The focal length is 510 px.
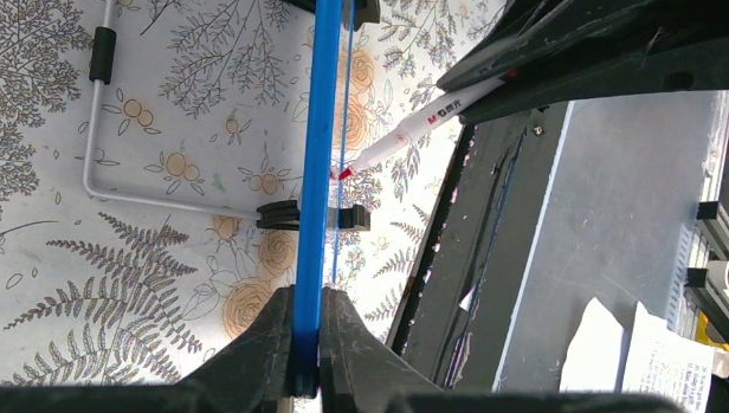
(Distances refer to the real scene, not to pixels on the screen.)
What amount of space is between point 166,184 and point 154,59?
0.222 ft

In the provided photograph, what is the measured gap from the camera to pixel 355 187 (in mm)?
364

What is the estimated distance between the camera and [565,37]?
0.180 meters

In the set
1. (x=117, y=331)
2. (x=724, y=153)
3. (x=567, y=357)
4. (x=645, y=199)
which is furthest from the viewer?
(x=724, y=153)

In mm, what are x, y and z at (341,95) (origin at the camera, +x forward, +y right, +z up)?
(359, -17, 77)

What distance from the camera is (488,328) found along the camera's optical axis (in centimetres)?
45.4

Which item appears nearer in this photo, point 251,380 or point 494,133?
point 251,380

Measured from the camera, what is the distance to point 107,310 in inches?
9.72

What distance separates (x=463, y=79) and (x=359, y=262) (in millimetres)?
184

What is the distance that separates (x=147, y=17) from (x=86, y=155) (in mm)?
84

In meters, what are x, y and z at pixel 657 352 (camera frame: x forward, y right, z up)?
(0.664, 0.369, -0.186)

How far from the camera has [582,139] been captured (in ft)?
1.908

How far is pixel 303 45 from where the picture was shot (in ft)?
1.112

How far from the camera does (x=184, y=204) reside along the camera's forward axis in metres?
0.276

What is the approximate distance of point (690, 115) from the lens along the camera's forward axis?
80.1 cm

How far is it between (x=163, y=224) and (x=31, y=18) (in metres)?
0.117

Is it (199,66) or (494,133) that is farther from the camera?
(494,133)

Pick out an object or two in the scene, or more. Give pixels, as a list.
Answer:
- wire stand (97, 102)
